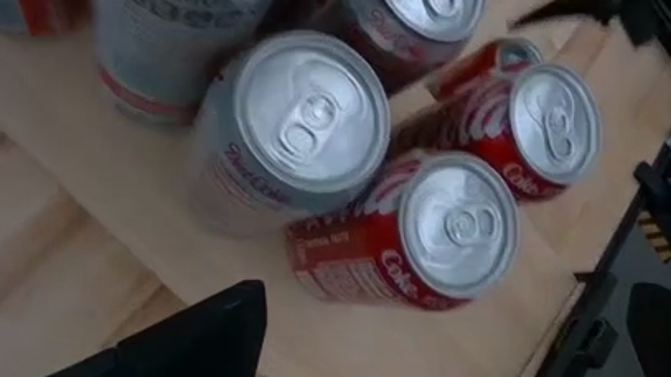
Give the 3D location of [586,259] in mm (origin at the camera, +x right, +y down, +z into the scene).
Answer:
(283, 80, 569)

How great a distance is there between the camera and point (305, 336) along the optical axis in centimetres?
28.8

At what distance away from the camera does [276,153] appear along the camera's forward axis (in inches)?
6.89

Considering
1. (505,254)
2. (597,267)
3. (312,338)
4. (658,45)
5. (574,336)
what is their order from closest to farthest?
(505,254), (312,338), (574,336), (597,267), (658,45)

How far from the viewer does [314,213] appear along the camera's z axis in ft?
0.62

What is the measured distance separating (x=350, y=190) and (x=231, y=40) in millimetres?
65

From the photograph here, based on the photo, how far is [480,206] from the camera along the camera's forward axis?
20.0 centimetres

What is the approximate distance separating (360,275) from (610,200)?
50.2 cm

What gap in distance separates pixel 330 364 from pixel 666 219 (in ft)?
6.36

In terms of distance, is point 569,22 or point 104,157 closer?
point 104,157

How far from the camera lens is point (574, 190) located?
57.9cm

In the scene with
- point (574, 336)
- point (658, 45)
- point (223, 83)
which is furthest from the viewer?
point (658, 45)

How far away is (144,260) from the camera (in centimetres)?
26.5

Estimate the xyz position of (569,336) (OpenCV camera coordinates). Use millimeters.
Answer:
(158, 100, 339)

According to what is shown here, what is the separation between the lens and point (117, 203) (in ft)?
0.87

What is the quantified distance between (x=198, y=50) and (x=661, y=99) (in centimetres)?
67.7

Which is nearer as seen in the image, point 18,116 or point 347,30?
point 347,30

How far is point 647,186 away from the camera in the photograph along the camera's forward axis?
0.62 meters

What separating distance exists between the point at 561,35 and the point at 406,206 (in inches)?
20.36

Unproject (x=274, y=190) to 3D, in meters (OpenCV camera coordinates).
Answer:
(-0.019, 0.001, 0.178)

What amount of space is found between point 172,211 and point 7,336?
0.593ft

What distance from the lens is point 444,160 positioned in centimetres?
19.8

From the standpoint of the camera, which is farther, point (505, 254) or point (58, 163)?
point (58, 163)
